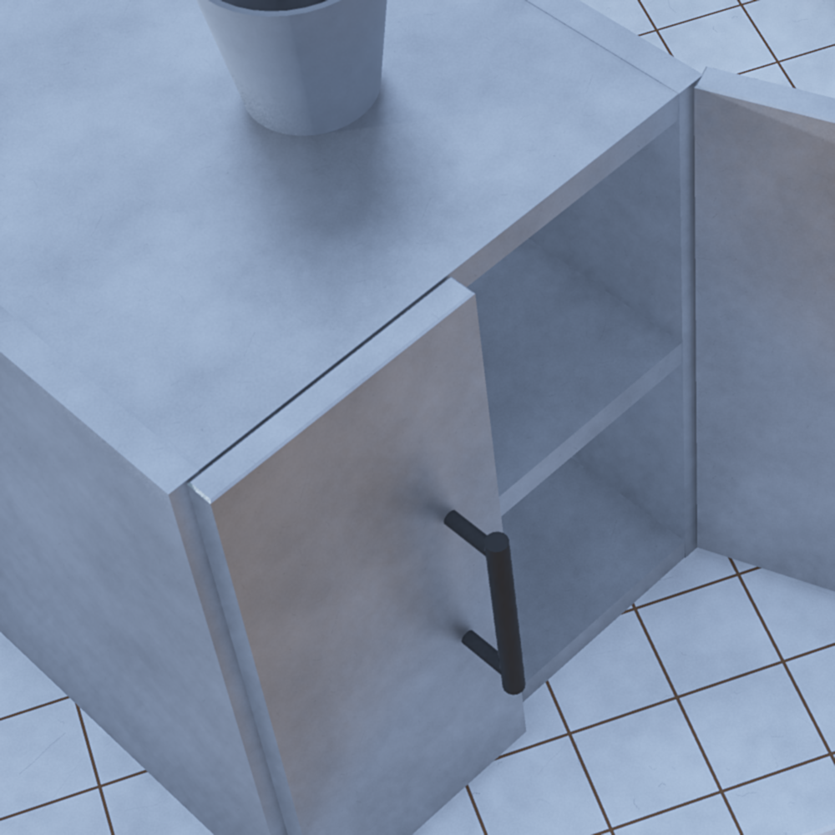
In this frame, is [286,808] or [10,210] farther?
[286,808]

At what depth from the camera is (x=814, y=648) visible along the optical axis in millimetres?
1233

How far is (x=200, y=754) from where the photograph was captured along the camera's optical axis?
111.5 centimetres

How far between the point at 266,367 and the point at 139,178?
0.410 feet

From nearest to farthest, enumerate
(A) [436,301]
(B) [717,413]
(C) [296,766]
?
(A) [436,301] → (C) [296,766] → (B) [717,413]

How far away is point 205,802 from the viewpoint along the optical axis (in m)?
1.17

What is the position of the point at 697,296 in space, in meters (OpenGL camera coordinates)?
(0.133, 0.057, -1.115)

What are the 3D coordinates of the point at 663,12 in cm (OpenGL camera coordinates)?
(16.1, 26.5, -154.7)

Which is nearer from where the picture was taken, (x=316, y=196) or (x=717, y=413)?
(x=316, y=196)

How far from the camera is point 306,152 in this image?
3.307ft

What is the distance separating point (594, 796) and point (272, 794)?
18.8 centimetres

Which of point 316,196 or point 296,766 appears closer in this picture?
point 316,196

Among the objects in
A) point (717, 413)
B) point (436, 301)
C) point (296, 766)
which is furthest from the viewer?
point (717, 413)

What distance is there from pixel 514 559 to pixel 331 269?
344mm

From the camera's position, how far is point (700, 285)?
110.8cm

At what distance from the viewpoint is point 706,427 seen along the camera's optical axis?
1.19 meters

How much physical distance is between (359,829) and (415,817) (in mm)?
46

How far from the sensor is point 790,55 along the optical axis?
4.956ft

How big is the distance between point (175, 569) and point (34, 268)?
0.461ft

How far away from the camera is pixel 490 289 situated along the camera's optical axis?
1.17 metres

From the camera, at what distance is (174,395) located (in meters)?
0.93

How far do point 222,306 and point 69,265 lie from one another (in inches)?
2.81

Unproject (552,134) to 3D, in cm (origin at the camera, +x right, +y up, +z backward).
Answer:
(5.7, 12.0, -100.0)
